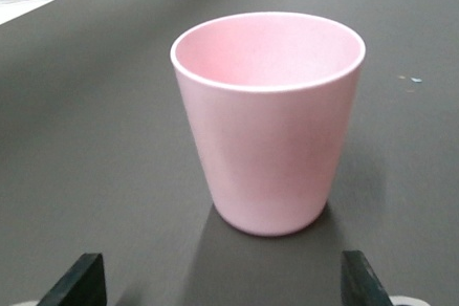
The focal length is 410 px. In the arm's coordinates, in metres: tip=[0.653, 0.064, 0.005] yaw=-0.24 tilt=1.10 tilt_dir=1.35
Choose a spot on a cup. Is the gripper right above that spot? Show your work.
Cup: at (268, 123)
Going straight down, the gripper lands at: (225, 280)
Offset right in the image ≈ 0.021 m
Offset up in the image ≈ 0.012 m
Image right, in the arm's axes = (cos(yaw), sin(yaw)) = (cos(-0.24), sin(-0.24)) = (0.971, -0.238)
Image up, in the arm's axes = (-sin(yaw), cos(yaw)) = (0.238, 0.971)
Move = offset right * image right + offset up * image up = 0.021 * (0.971, -0.238) + 0.012 * (0.238, 0.971) = (0.023, 0.007) m
Goal = tip + move = (0.653, 0.064) + (0.023, 0.007) = (0.676, 0.071) m
Distance to move = sqrt(0.023^2 + 0.007^2) = 0.024 m
Lined up (within 0.02 m)? 0.024 >= 0.02, so no
